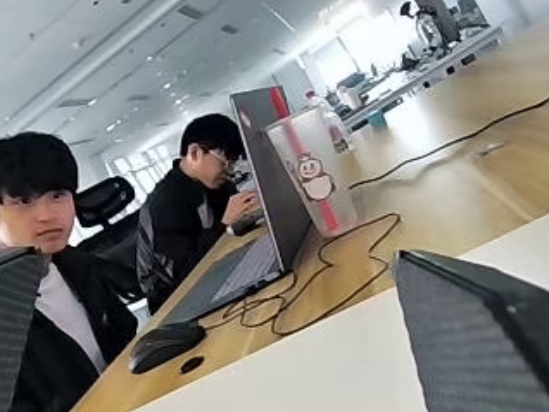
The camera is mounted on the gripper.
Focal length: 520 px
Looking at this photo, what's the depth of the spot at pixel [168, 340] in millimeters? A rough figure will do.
714
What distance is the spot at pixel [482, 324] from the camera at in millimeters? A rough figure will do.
70
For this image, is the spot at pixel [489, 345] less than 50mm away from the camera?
no
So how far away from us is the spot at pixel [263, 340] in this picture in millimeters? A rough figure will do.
583
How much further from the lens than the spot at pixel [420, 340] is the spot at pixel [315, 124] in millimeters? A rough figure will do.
658
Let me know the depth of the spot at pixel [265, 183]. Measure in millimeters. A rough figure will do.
747
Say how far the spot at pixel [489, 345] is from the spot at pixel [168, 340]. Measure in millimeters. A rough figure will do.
690
